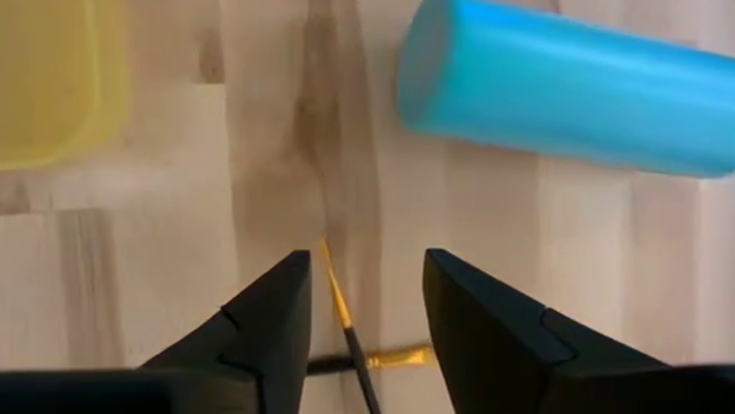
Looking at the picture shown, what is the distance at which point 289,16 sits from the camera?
0.18m

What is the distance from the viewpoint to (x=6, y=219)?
0.16 meters

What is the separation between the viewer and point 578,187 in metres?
0.22

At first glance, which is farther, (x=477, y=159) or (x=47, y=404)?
(x=477, y=159)

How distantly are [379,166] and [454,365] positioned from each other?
0.362 feet

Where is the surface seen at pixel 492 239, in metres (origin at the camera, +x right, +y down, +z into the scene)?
(0.053, 0.014, 0.209)

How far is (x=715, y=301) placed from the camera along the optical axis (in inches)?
9.68

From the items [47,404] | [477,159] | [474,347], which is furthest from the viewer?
[477,159]

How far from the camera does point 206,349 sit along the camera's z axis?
0.06m

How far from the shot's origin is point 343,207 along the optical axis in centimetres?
19.0

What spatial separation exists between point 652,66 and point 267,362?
15.1cm

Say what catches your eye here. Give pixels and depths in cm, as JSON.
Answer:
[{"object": "thin orange-tipped brush", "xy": [336, 298], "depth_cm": 19.2}, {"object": "light blue bottle", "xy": [582, 80], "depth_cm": 14.8}]

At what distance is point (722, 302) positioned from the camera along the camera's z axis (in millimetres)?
247

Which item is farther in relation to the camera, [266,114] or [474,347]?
[266,114]

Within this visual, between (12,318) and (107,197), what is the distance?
5.4cm

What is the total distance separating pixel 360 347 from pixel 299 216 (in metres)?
0.06

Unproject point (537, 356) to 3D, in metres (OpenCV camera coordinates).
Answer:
(0.022, 0.020, 0.066)

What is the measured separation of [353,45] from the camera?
18.5 centimetres
